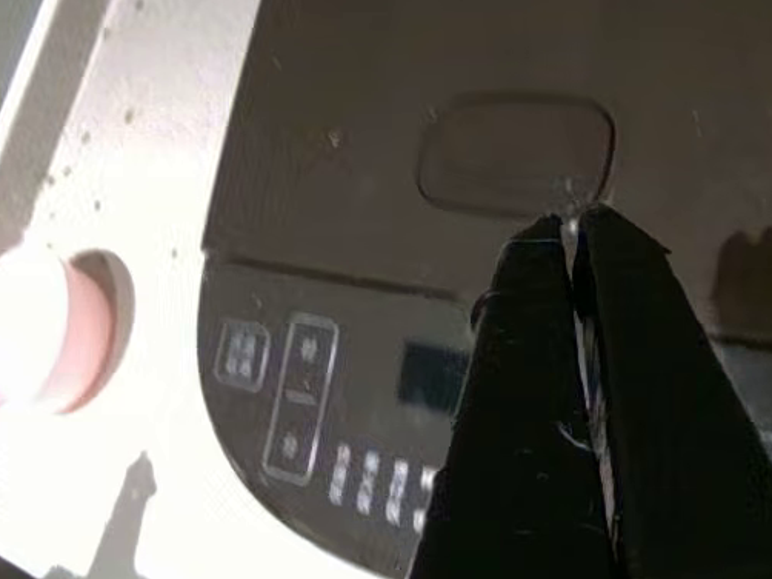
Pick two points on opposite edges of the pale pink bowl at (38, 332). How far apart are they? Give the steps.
Real span ≈ 10.9 cm
Endpoints: (15, 407), (62, 260)
Span in pixels = sqrt((62 - 15)^2 + (407 - 260)^2) = 154 px
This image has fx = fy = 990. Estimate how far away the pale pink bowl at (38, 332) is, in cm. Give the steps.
Depth = focal length * real span / span in pixels = 990 * 10.9 / 154 = 70.1 cm
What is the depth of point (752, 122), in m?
0.216
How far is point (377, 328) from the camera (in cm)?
27.4
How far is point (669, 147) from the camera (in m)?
0.225
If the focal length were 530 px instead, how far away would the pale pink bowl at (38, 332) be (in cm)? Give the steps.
Depth = focal length * real span / span in pixels = 530 * 10.9 / 154 = 37.5 cm
